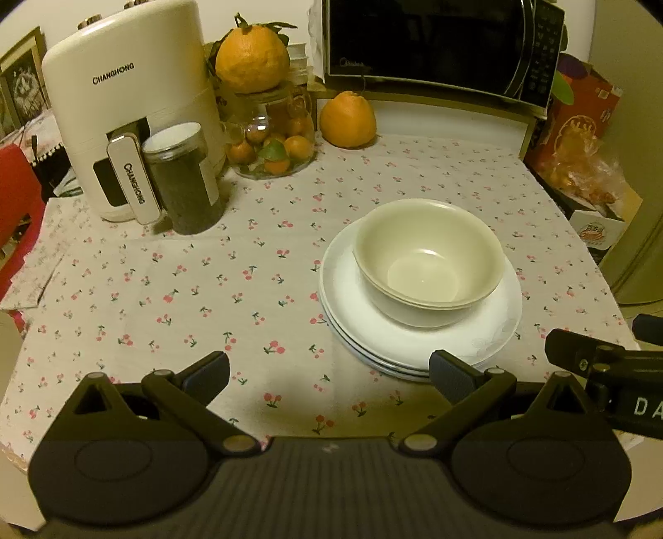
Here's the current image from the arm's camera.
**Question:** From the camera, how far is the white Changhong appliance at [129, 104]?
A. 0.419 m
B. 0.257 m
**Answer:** B

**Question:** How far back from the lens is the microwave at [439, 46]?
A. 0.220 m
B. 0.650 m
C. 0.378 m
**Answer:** C

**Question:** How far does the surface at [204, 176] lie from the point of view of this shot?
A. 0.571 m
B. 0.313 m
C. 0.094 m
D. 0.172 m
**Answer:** B

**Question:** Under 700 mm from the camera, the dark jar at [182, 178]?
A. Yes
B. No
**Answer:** A

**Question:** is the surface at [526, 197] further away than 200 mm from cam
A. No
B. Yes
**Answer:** B

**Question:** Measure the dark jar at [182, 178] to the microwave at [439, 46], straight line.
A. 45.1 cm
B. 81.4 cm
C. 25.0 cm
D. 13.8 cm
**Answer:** A

